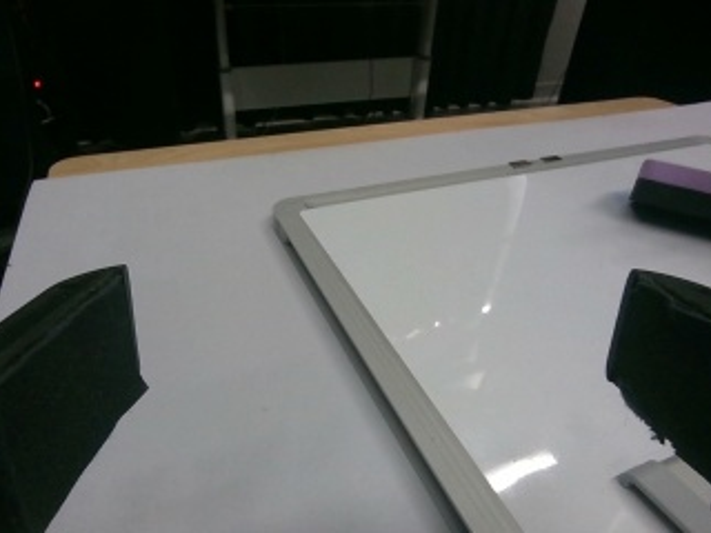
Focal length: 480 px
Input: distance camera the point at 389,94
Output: about 1898 mm
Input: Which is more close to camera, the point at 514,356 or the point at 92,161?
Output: the point at 514,356
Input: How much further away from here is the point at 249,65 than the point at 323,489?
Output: about 1571 mm
